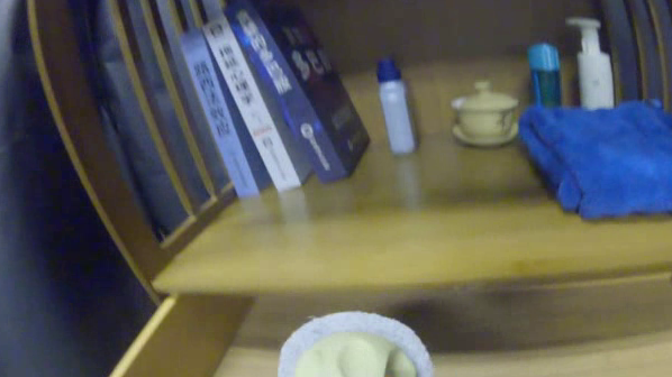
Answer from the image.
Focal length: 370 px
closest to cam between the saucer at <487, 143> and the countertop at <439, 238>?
the countertop
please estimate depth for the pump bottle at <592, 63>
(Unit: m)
0.341 m
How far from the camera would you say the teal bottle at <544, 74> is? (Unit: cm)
37.8 cm
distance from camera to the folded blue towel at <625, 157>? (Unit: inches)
8.4 in
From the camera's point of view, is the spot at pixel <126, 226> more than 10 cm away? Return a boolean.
true
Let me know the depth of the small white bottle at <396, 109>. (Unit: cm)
42.3 cm
